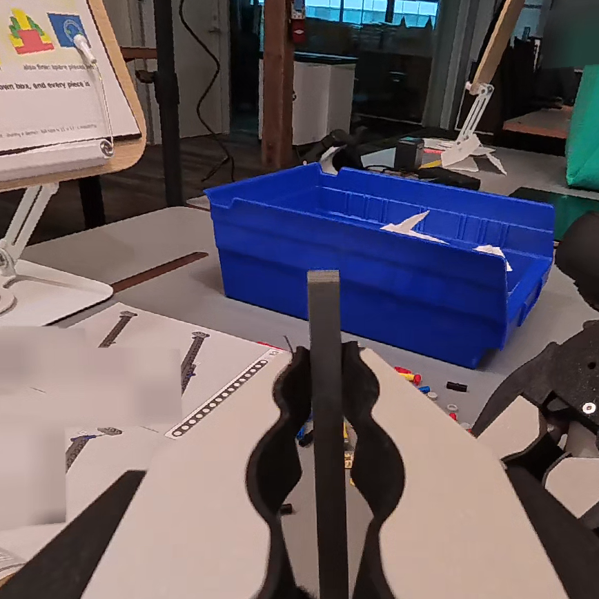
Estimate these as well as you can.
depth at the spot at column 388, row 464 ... 9.5 cm
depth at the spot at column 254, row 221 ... 52.7 cm
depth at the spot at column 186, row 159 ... 491.1 cm
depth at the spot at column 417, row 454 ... 9.4 cm
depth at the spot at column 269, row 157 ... 482.1 cm
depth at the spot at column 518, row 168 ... 145.8 cm
